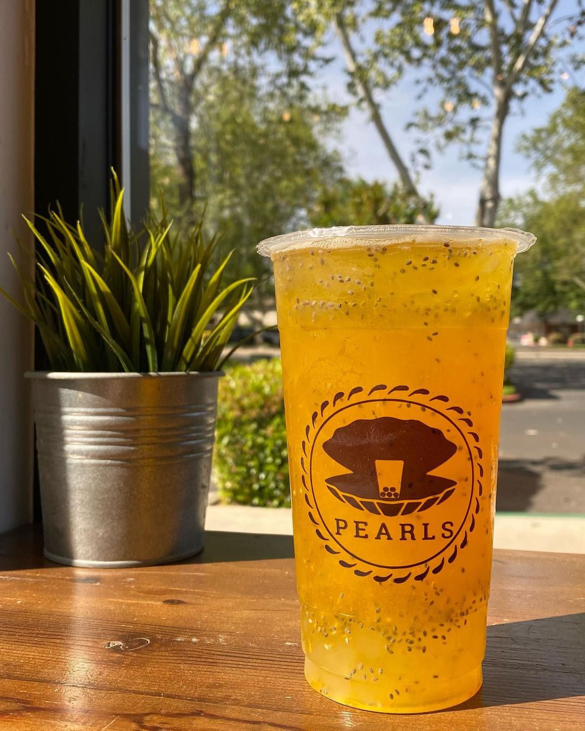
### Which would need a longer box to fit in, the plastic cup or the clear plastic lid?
The plastic cup.

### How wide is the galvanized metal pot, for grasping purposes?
9.7 cm.

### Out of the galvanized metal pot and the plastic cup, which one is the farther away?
The galvanized metal pot.

